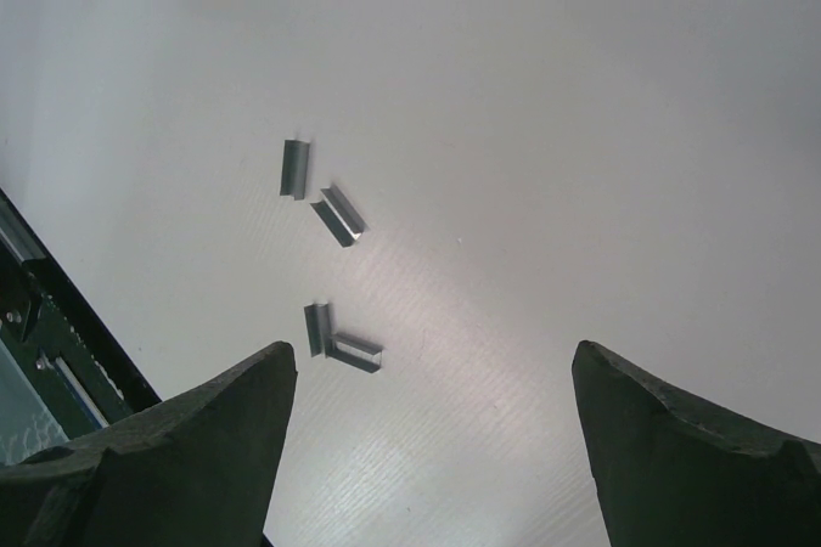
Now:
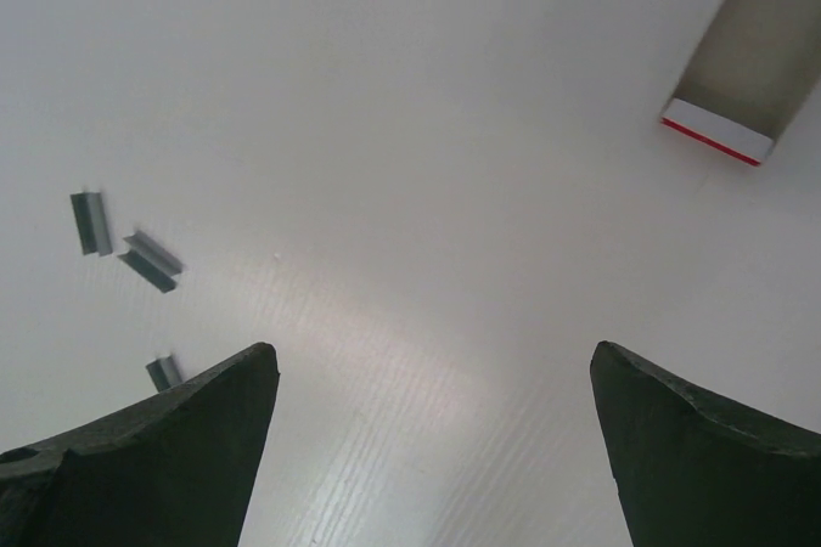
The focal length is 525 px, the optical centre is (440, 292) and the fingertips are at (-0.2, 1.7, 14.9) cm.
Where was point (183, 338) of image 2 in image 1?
[343, 291]
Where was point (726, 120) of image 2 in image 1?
out of view
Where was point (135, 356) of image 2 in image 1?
[295, 295]
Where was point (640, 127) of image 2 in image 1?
out of view
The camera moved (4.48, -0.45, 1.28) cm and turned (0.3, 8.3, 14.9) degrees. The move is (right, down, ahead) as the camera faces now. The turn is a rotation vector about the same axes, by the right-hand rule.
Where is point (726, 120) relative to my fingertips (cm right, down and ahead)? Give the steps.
Same point in image 1: out of view, so can't triangulate
Depth ~ 18.0 cm
Right of the camera = (x - centre x) * depth / focal length = (726 - 440) * 18.0 / 525 = 9.8 cm
Down from the camera = (y - centre y) * depth / focal length = (120 - 292) * 18.0 / 525 = -5.9 cm
From the fingertips = (right, down, depth) - fingertips = (9.8, -5.9, 18.0) - (-0.2, 1.7, 14.9) = (10.0, -7.6, 3.1) cm
Would the fingertips close on that exact spot? no
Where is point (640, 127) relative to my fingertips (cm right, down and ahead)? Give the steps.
Same point in image 1: out of view, so can't triangulate
Depth ~ 19.4 cm
Right of the camera ~ 7.5 cm
Down from the camera ~ -6.2 cm
From the fingertips = (right, down, depth) - fingertips = (7.5, -6.2, 19.4) - (-0.2, 1.7, 14.9) = (7.7, -7.9, 4.5) cm
Would the fingertips close on that exact spot? no
